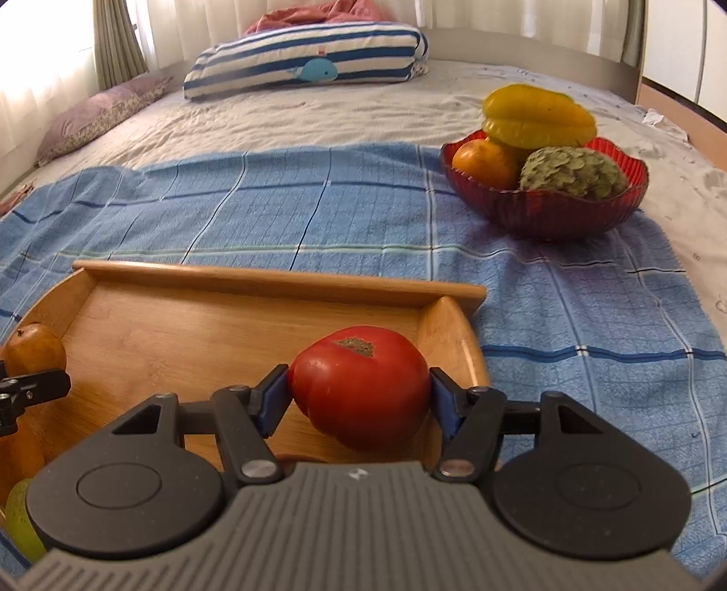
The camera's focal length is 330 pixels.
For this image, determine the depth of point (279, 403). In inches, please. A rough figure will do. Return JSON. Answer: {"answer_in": 5}
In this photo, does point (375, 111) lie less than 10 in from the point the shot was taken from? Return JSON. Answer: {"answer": false}
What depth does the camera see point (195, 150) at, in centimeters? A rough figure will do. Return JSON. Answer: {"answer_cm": 50}
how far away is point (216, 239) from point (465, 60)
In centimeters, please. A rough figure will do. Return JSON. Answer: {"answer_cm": 129}
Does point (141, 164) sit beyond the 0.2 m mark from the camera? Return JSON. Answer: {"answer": true}
